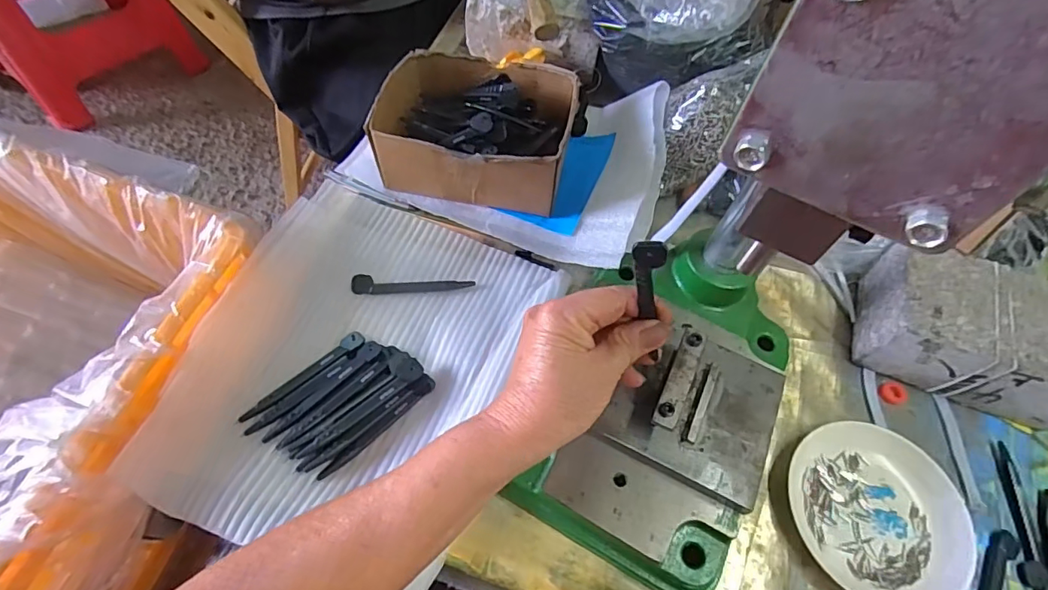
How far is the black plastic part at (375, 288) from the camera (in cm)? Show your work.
Opposite edges: (351, 280), (475, 285)
Actual size ≈ 10.3 cm
Size in pixels = √((475 - 351)² + (285 - 280)²) = 124 px
Focal length ≈ 520 px
Distance = focal length × actual size / size in pixels = 520 × 10.3 / 124 = 43.2 cm
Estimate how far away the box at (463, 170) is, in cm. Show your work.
Opposite edges: (369, 110), (568, 142)
Actual size ≈ 18.6 cm
Size in pixels = √((568 - 369)² + (142 - 110)²) = 202 px
Distance = focal length × actual size / size in pixels = 520 × 18.6 / 202 = 47.9 cm
